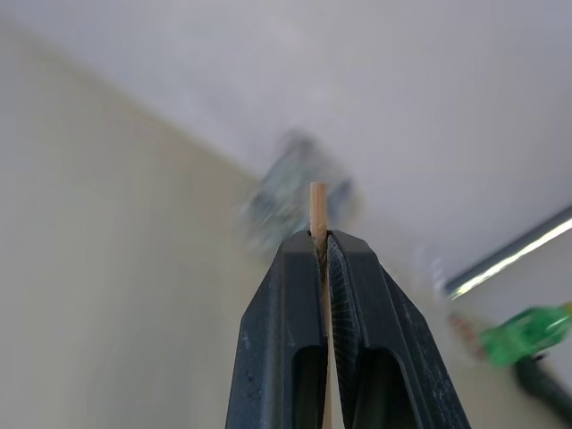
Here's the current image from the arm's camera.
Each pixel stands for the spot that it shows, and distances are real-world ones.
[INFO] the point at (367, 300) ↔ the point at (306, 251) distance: 17 millimetres
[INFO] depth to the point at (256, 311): 68 millimetres
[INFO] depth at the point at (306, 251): 77 millimetres
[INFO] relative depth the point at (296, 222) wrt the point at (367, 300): 344 millimetres
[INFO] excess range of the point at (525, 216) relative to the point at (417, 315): 748 millimetres
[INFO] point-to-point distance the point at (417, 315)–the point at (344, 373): 18 millimetres
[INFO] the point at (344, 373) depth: 69 millimetres
